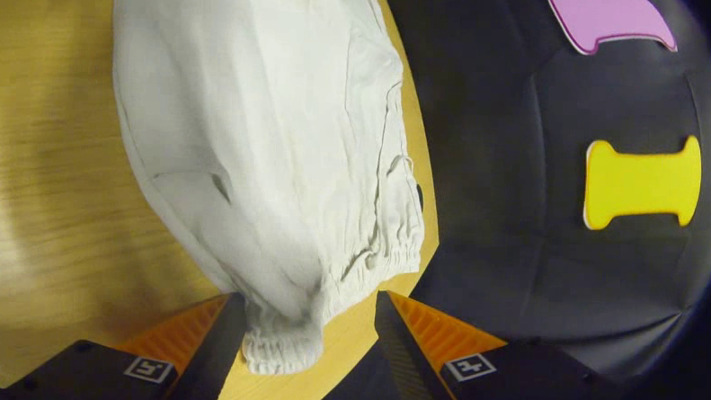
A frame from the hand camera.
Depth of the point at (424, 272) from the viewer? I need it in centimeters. The point at (424, 272) sits about 63 centimeters away.
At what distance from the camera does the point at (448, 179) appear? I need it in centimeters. Looks like 55 centimeters.
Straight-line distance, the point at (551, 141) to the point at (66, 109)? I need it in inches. 22 inches or so.
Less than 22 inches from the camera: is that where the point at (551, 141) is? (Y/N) Y
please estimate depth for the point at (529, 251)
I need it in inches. That's 19 inches.
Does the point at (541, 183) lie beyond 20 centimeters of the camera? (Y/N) Y
